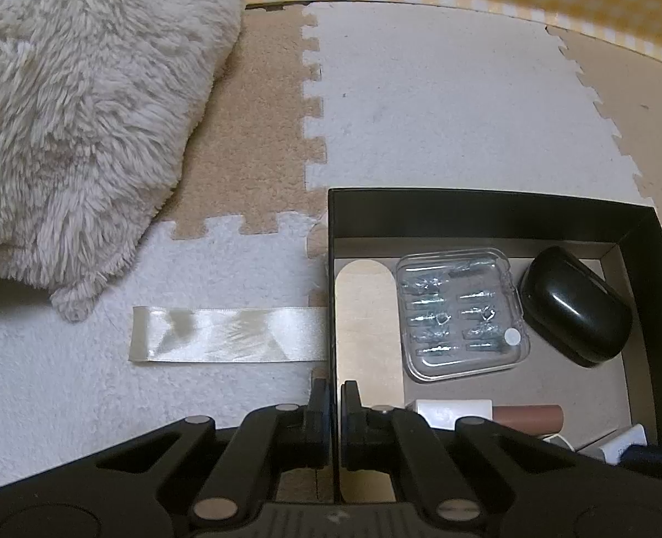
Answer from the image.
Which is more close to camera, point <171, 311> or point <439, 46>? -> Point <171, 311>
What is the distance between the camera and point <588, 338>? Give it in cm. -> Approx. 20.4 centimeters
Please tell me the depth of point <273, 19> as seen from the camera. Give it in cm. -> Approx. 37.3 centimeters
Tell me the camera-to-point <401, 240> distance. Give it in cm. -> Approx. 23.0 centimeters
